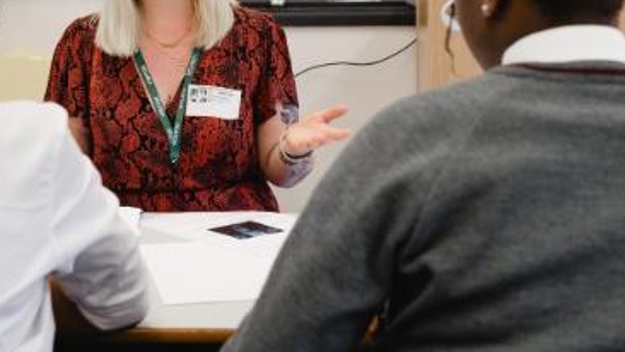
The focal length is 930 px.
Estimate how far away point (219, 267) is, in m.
1.59
